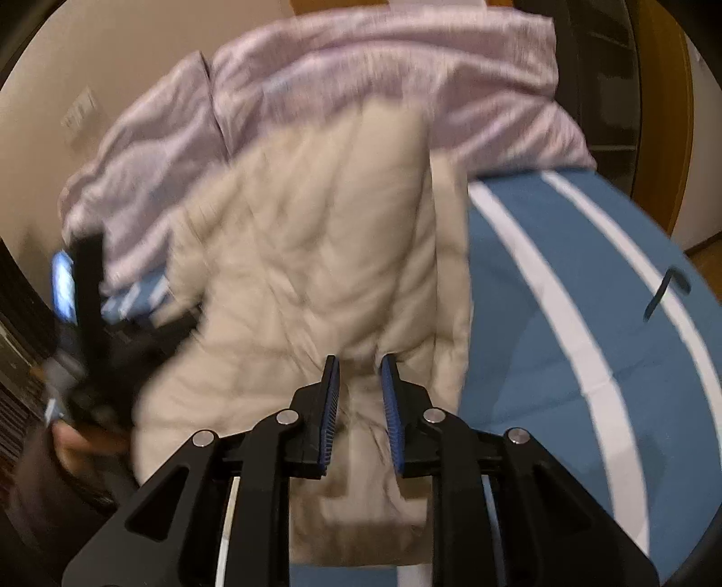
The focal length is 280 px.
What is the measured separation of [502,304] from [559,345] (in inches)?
2.32

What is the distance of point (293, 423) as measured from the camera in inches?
2.83

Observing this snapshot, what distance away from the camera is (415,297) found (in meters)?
0.11

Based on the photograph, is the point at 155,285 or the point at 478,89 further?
the point at 155,285

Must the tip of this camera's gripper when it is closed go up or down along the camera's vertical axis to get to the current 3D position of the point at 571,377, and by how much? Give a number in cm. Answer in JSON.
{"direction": "down", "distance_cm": 2.0}

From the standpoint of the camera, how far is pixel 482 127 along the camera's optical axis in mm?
293

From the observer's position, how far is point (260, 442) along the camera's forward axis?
0.06 meters

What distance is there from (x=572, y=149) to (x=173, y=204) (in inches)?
27.02

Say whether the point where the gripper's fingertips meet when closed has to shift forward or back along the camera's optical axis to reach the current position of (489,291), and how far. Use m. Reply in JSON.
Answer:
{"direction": "forward", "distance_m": 0.085}

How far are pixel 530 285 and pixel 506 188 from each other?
17.7cm

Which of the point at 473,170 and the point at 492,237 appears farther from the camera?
the point at 473,170

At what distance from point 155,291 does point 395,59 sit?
1.768ft

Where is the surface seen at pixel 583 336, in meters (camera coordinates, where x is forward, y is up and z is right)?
(0.157, -0.032, 0.167)

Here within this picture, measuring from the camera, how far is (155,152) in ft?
1.17

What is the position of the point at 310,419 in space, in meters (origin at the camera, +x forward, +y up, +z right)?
(0.076, -0.038, -0.015)

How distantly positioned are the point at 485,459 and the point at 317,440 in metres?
0.05

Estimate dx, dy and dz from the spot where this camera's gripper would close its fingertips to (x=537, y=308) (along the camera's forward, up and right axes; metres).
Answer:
(0.059, 0.025, 0.139)

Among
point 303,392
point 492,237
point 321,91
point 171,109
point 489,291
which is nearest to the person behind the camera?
point 303,392

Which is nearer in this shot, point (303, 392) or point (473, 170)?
point (303, 392)

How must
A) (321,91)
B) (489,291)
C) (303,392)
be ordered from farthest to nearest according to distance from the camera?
(321,91) > (489,291) > (303,392)

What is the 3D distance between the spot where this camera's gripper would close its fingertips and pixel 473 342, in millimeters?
100

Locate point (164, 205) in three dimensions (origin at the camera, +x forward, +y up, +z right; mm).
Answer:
(410, 165, -367)

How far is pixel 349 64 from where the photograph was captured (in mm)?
267

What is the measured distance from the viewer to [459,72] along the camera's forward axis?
9.85 inches

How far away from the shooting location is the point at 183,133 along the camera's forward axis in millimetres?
358

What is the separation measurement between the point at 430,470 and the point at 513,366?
0.13 metres

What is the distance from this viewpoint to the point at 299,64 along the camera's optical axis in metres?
0.28
